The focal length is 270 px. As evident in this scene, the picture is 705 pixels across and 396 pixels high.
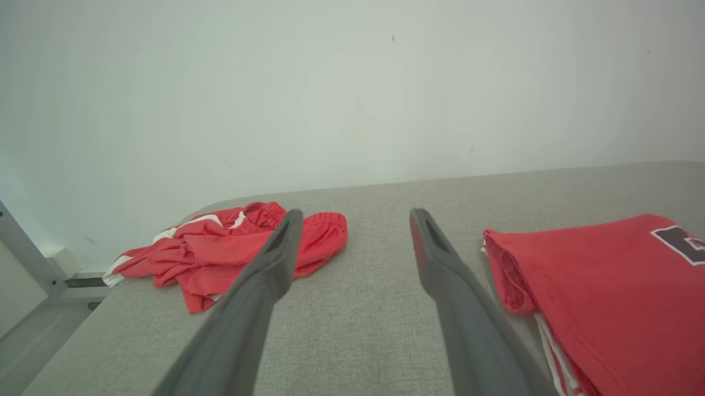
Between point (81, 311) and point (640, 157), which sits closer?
point (640, 157)

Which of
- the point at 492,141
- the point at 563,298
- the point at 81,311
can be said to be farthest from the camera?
the point at 81,311

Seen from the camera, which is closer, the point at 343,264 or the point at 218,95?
the point at 343,264

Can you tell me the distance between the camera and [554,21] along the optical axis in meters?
0.521

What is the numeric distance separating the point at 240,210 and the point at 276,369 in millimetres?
253

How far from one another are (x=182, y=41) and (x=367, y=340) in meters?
0.657

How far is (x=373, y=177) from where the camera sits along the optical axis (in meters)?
0.669

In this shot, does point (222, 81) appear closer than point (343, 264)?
No

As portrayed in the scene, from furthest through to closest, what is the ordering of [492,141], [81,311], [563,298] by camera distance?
[81,311], [492,141], [563,298]

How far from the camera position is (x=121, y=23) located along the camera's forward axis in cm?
51.6

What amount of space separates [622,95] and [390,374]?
803 mm

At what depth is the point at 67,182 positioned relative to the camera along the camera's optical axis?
0.669 metres

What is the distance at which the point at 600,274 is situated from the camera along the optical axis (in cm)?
21.7

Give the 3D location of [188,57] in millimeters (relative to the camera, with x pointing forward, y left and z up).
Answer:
(546, 343, 317)

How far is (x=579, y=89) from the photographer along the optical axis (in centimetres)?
58.2

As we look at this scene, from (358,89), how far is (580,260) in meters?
0.498

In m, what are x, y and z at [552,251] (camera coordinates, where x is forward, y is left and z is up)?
(0.245, -0.184, -0.038)

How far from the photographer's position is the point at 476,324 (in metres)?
0.069

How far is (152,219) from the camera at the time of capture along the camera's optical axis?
2.351 feet

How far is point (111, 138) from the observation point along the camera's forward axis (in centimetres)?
61.9

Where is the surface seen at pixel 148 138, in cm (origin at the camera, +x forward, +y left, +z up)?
(62.0, 48.2, 16.7)

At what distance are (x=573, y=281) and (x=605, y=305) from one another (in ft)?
0.084

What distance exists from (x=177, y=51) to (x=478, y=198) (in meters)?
0.648
